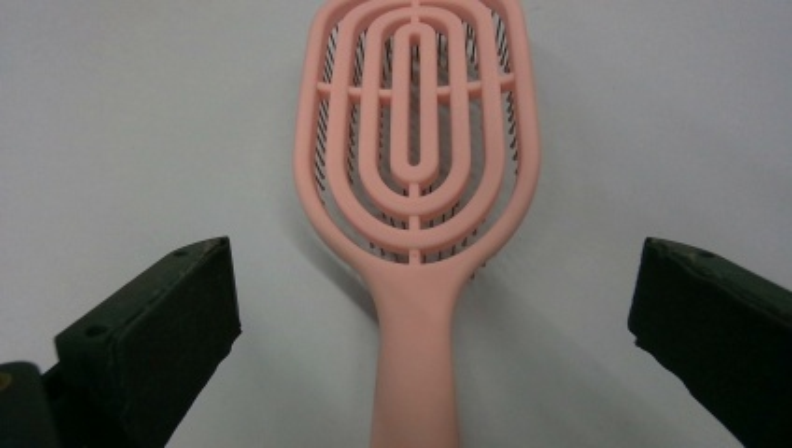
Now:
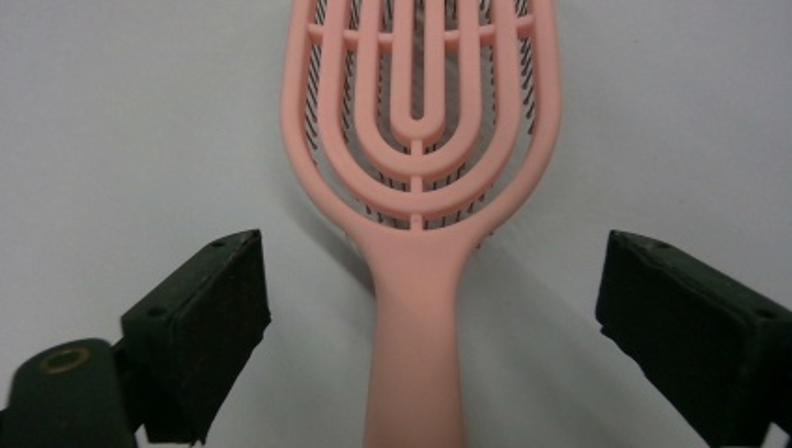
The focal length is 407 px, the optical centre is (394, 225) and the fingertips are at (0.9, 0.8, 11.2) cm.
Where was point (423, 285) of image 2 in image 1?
[421, 313]
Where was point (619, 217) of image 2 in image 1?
[604, 248]
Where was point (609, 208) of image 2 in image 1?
[595, 240]
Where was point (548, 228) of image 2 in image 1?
[537, 259]
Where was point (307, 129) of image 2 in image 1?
[316, 173]
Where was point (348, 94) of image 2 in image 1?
[353, 141]
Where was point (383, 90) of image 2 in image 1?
[384, 136]
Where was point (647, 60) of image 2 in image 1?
[624, 103]
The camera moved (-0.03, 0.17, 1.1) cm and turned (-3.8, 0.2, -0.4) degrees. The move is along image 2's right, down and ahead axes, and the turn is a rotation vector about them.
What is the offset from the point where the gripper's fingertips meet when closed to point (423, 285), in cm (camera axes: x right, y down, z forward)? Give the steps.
Same point in image 1: (421, 313)
Lens distortion: small
Without the rotation = (421, 313) rotated by (3.8, -0.2, 0.4) degrees = (419, 285)
Parallax in x = 419 - 423 = -4 px, too small to triangulate
Depth by eye ≈ 9.7 cm
Right of the camera = (x - centre x) × depth / focal length = (423 - 394) × 9.7 / 407 = 0.7 cm
Down from the camera = (y - centre y) × depth / focal length = (285 - 225) × 9.7 / 407 = 1.4 cm
From the fingertips = (right, down, depth) - fingertips = (0.7, 1.4, 9.7) - (0.9, 0.8, 11.2) = (-0.2, 0.6, -1.5) cm
Is that point where the fingertips would close? yes
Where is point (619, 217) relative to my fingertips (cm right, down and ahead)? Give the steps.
Same point in image 1: (604, 248)
Lens distortion: small
Without the rotation = (604, 248) rotated by (3.8, -0.2, 0.4) degrees = (602, 222)
Parallax in x = 602 - 619 = -17 px
Pixels from centre = 602 - 394 = 208 px
Depth = (focal length × move right - pixels from centre × move ahead) / parallax = (407 × (-0.03) - 208 × 1.1) / (-17) = (-12.21 - 228.8) / (-17) = -241.01 / (-17) = 14.2 cm
Right of the camera = (x - centre x) × depth / focal length = (619 - 394) × 14.2 / 407 = 7.9 cm
Down from the camera = (y - centre y) × depth / focal length = (217 - 225) × 14.2 / 407 = -0.3 cm
From the fingertips = (right, down, depth) - fingertips = (7.9, -0.3, 14.2) - (0.9, 0.8, 11.2) = (7.0, -1.1, 3.0) cm
Is that point where the fingertips would close? no
